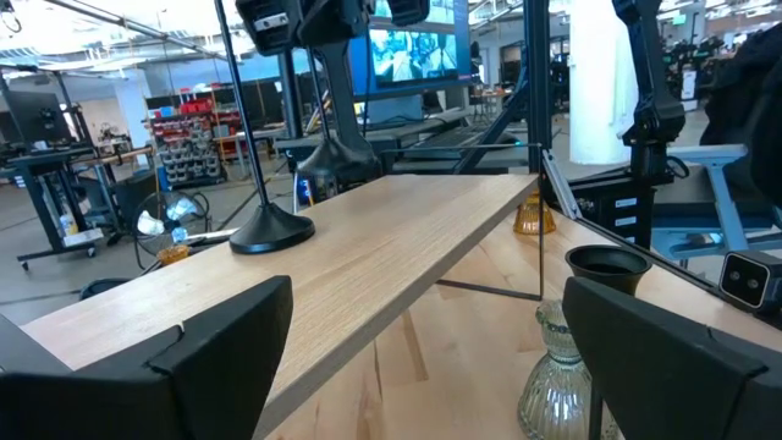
fingertip-to-wooden board at column 400, row 227 lateral offset: 0.006 meters left.
